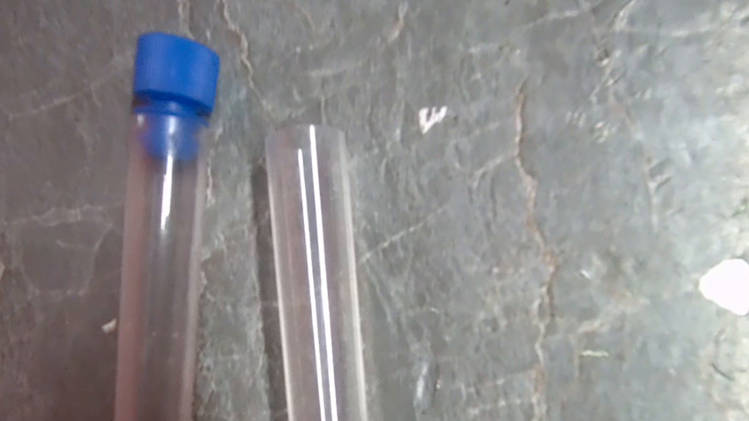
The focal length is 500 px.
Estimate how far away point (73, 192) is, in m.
0.112
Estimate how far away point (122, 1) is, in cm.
11.0
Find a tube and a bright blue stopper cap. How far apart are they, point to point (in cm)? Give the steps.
Tube: at (308, 178), depth ~ 10.0 cm
Bright blue stopper cap: at (175, 64), depth ~ 9.2 cm
Gap across the image ~ 3.0 cm
Depth gap = 10.0 - 9.2 = 0.8 cm
Distance = sqrt(gap across the image**2 + depth gap**2) = sqrt(3.0**2 + 0.8**2) = 3.1 cm
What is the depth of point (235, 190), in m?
0.105
